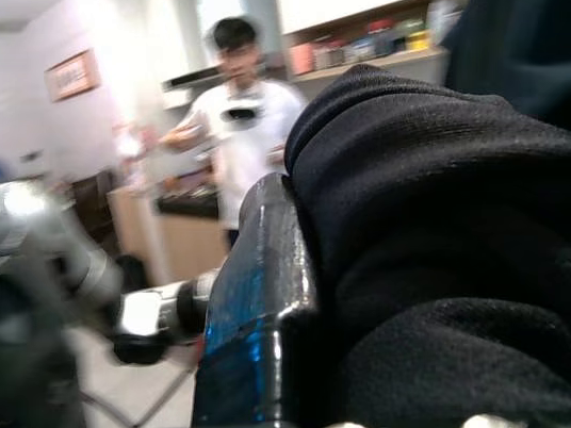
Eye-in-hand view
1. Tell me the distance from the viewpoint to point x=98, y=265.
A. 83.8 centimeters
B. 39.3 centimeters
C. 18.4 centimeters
B
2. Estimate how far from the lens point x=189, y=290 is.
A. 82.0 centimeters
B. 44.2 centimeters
B
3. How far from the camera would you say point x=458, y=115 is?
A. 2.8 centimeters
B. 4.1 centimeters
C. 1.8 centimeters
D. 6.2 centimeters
D
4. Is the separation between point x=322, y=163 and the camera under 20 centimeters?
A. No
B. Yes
B
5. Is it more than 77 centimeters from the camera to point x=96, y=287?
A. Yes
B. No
B
